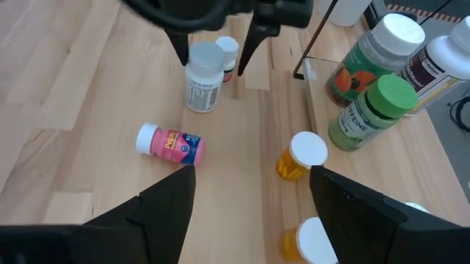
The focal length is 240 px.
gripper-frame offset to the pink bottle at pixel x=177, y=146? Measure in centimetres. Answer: 7.7 cm to the left, 5.6 cm down, 16.0 cm forward
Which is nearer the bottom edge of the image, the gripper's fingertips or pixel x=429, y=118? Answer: the gripper's fingertips
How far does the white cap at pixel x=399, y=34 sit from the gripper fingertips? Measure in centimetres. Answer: approximately 25.3 cm
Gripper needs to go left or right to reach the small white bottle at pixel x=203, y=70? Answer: left
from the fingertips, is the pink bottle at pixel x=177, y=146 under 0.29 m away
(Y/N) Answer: Y
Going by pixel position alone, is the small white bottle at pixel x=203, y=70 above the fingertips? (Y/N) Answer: Y
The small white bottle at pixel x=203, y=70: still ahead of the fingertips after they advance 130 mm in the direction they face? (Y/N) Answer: Y
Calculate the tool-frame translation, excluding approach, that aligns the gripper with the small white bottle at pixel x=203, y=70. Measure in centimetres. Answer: 4.7 cm to the left, 2.7 cm up
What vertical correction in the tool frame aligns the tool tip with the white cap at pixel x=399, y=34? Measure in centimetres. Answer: 6.7 cm up
